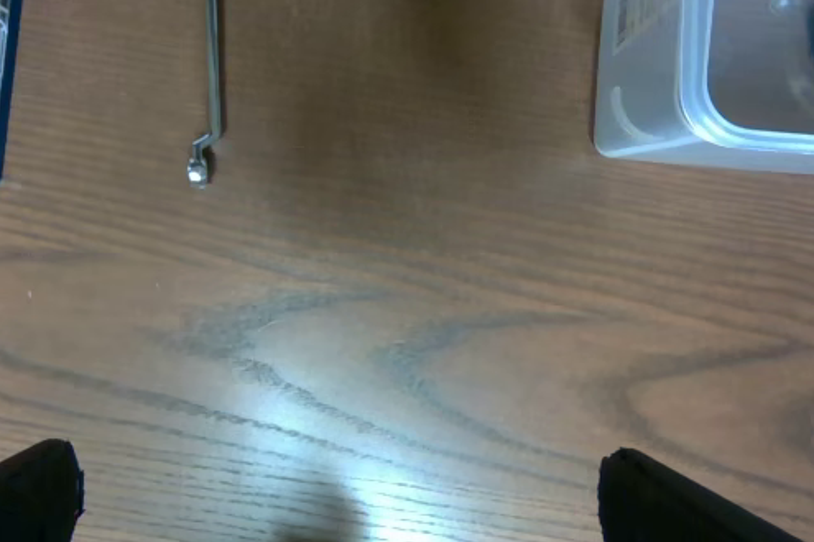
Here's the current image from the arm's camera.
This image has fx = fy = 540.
1. how much to nudge the hand left or right for the container at pixel (693, 45)
0.112 m to the right
2. The thin metal key at pixel (199, 171) is on the left or the right of the end effector?
left
3. Looking at the wrist feed, should the fingers be moved up or down to point at the container at pixel (693, 45)?
up
4. In the wrist cam, what up/down offset separates the end effector's pointing axis from the thin metal key at pixel (199, 171)?
0.007 m up
5. The container at pixel (693, 45) is how far from the camera?
0.167 m
6. I want to know how far the thin metal key at pixel (199, 171) is from the camera.
0.264 m
